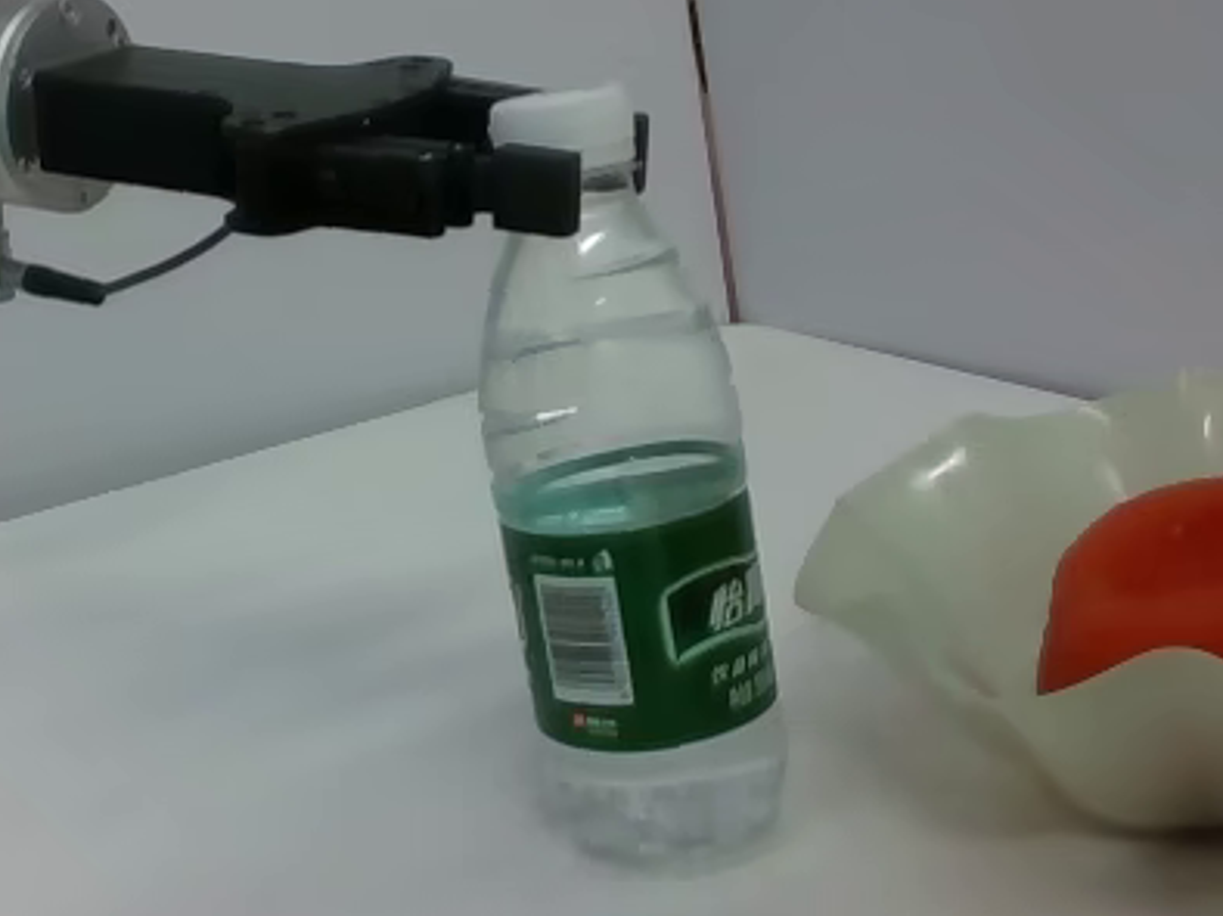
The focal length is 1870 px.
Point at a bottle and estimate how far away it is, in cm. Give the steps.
Pixel: (606, 392)
Edges: (566, 95), (673, 864)
Apparent span = √((673 - 566)² + (864 - 95)²) = 776 px
Actual span ≈ 18.2 cm
Distance from the camera = focal length · actual span / apparent span = 1870 · 18.2 / 776 = 43.9 cm
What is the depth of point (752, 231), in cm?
93.0
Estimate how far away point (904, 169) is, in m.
0.806
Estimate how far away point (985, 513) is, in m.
0.528
